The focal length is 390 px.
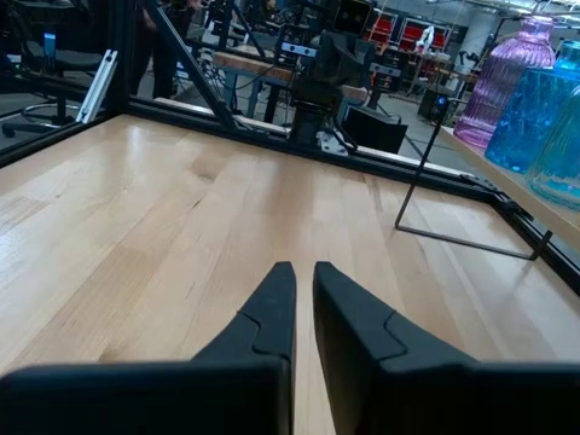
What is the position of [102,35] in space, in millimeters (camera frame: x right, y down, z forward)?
(-368, -356, 734)

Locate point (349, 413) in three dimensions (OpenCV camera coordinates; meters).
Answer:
(0.011, 0.037, 0.074)

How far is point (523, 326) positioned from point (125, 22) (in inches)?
29.45

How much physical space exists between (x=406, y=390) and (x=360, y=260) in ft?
1.34

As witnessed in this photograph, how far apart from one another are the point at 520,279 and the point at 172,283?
0.43 meters

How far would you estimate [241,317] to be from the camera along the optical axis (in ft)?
0.24

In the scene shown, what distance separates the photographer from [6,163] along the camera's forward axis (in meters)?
0.45

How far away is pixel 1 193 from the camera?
39.0cm

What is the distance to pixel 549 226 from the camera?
0.27 meters

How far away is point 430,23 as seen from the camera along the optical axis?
2772 mm

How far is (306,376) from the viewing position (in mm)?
283

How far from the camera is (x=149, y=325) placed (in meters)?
0.28

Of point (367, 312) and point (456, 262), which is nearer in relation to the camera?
point (367, 312)

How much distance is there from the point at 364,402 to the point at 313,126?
69.2cm

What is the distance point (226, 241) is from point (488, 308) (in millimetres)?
288

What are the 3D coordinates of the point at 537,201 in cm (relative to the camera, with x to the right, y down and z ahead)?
(17.4, -1.1, 28.8)

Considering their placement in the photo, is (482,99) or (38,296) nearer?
(38,296)

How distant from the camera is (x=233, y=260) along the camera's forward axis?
1.278 ft

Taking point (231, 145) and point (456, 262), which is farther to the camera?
point (231, 145)

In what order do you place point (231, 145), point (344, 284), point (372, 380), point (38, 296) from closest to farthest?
point (372, 380)
point (344, 284)
point (38, 296)
point (231, 145)

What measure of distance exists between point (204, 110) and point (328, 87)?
25.5cm

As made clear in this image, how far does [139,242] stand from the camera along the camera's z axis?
0.38 metres

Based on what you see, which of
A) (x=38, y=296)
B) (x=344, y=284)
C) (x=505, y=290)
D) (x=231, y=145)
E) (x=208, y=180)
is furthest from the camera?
(x=231, y=145)
